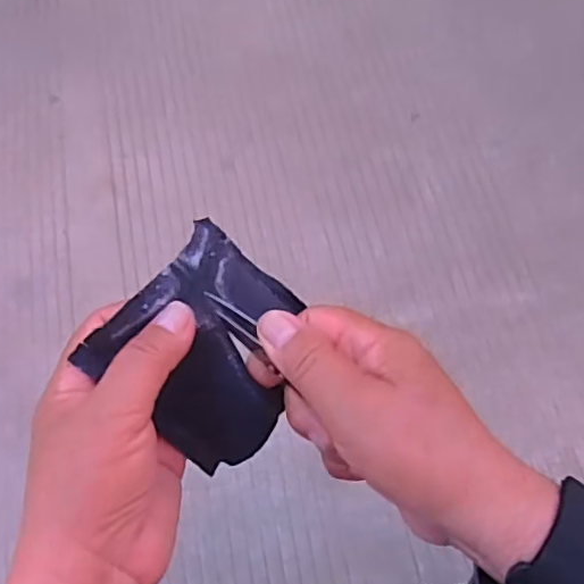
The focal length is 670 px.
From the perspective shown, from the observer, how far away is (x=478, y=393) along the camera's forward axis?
96.8cm

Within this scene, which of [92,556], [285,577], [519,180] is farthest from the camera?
[519,180]

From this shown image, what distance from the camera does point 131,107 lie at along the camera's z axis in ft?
3.93

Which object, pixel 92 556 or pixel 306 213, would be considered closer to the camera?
pixel 92 556

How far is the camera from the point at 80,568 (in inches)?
10.55

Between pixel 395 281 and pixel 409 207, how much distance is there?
0.480 feet

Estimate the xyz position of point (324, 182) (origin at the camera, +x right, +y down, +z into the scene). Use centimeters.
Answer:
(5.6, -18.8, 114.2)

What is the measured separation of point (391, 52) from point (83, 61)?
0.58 meters

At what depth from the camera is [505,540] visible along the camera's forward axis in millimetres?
271

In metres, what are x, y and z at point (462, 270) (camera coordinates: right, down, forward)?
(0.270, -0.033, 1.053)

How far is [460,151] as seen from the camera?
1.15 metres

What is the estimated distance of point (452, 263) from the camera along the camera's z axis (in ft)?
3.48

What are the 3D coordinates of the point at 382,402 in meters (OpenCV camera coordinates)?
(0.038, 0.046, 0.278)

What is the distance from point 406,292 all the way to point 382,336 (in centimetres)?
73.7

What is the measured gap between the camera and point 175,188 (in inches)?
45.02

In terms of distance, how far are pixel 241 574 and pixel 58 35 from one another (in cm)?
101.3

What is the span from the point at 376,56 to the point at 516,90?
266 millimetres

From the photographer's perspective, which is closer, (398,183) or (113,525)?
(113,525)

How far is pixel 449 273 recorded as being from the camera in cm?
105.1

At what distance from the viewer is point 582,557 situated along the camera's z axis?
26.3cm

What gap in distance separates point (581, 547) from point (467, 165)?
0.95 m

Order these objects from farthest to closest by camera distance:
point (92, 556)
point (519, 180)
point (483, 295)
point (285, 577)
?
1. point (519, 180)
2. point (483, 295)
3. point (285, 577)
4. point (92, 556)

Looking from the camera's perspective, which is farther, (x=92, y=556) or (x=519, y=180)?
(x=519, y=180)
